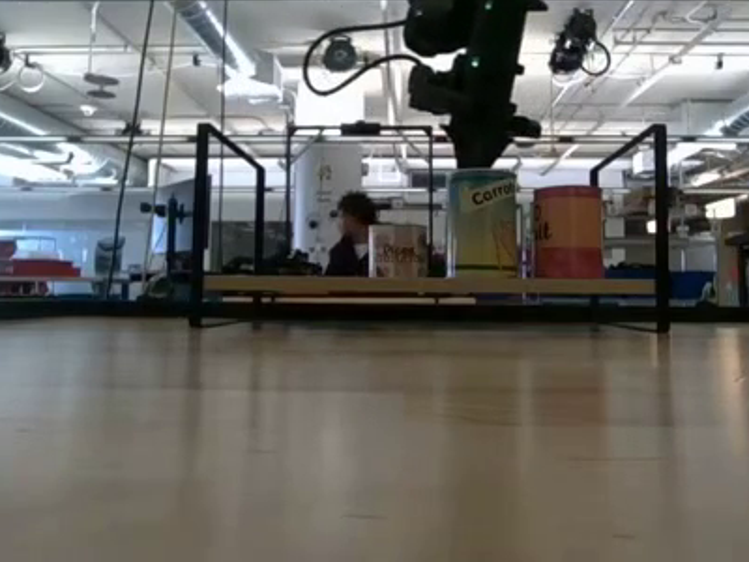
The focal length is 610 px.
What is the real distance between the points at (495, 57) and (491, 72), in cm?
1.5
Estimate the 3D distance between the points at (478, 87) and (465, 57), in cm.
4.0
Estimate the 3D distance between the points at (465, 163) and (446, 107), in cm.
9.4
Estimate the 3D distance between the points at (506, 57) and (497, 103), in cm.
4.9
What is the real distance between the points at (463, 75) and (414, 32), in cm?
8.8
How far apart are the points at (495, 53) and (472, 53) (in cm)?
2.4
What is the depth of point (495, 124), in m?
0.67
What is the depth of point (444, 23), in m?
0.66
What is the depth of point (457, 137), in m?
0.65
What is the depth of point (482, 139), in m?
0.62
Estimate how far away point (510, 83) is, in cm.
64.0
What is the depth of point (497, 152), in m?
0.66
